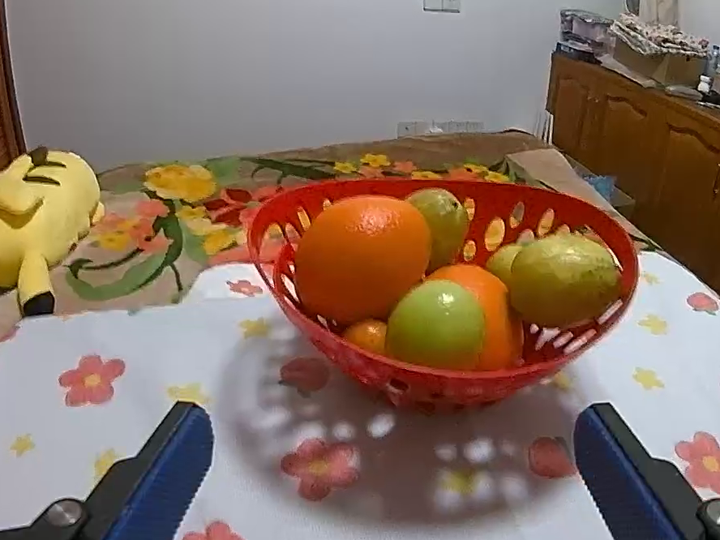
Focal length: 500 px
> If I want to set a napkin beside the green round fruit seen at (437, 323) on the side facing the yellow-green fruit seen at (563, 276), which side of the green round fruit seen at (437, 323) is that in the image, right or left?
Right.
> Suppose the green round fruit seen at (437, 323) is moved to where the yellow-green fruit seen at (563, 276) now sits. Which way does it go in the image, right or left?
Right.
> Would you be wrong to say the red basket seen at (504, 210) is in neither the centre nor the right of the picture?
Yes.
